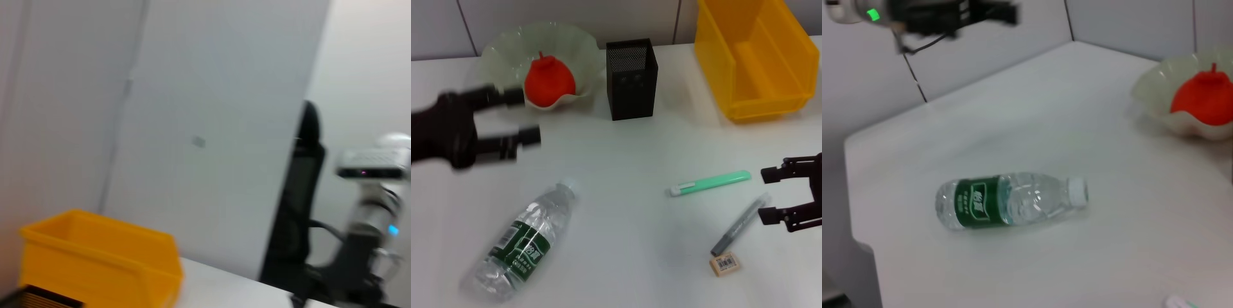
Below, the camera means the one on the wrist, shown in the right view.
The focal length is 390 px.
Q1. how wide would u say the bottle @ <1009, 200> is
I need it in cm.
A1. approx. 6.0 cm

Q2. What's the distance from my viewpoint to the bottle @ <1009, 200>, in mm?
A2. approx. 430 mm

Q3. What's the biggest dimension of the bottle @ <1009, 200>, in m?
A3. approx. 0.182 m

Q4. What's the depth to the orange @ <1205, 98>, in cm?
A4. approx. 48.1 cm

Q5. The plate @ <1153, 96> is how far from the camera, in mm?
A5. approx. 567 mm

